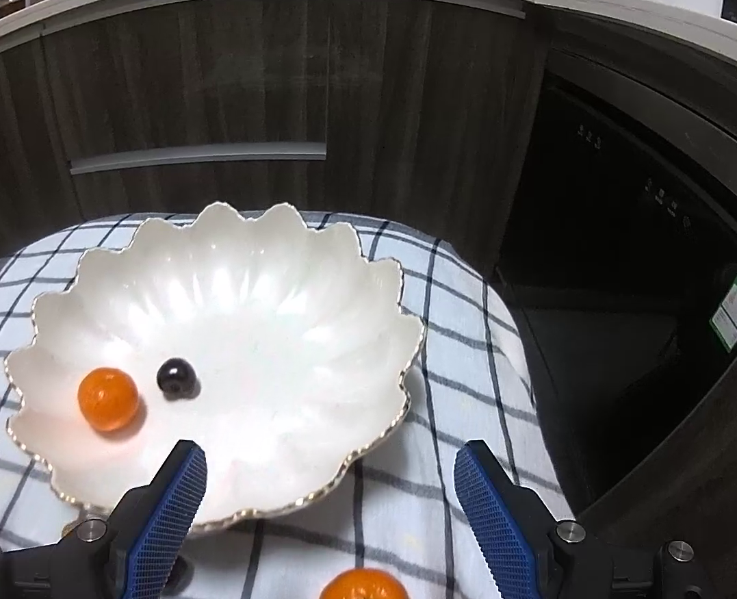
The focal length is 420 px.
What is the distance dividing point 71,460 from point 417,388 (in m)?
0.241

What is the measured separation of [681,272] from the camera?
0.380 meters

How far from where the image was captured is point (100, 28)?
0.561m

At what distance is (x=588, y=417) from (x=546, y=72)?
609 mm

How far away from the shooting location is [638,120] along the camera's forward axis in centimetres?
42.9

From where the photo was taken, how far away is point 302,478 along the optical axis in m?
0.220

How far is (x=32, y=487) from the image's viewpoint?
20.1 cm

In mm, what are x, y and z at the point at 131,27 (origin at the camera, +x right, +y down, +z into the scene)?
(-427, -528, 578)

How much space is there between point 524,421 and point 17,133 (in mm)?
1087

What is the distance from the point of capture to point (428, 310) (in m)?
0.365

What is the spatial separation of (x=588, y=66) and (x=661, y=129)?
0.206 meters

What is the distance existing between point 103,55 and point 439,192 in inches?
29.86

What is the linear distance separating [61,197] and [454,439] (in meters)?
0.999

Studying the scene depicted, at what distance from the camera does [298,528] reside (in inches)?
8.55

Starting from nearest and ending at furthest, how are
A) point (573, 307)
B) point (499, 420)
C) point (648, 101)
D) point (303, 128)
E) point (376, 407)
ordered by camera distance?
1. point (376, 407)
2. point (499, 420)
3. point (648, 101)
4. point (573, 307)
5. point (303, 128)

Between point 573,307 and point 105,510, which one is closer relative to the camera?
point 105,510

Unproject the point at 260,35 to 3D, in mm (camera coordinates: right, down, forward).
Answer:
(-182, -483, 636)

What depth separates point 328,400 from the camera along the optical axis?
10.97 inches

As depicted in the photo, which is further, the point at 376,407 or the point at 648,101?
the point at 648,101

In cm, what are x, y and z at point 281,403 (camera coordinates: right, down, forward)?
(-5.9, 7.1, 27.7)

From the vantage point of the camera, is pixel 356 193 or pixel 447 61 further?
pixel 356 193

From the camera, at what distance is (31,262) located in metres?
0.376

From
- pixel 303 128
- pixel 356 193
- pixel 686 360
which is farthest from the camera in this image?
pixel 356 193
